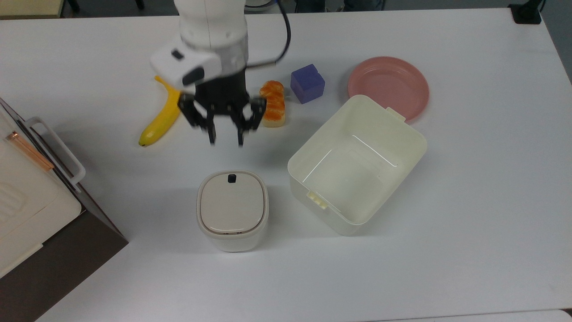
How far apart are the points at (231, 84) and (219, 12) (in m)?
0.117
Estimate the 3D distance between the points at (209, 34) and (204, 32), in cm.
0.7
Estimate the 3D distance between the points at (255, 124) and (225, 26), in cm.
19.7
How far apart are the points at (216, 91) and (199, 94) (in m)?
0.033
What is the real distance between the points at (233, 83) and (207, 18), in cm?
11.4
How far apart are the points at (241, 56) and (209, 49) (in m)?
0.050
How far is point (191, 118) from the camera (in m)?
0.642
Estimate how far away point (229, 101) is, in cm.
58.0
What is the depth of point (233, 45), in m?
0.504
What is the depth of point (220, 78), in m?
0.550
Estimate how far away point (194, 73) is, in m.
0.503
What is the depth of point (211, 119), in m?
0.634
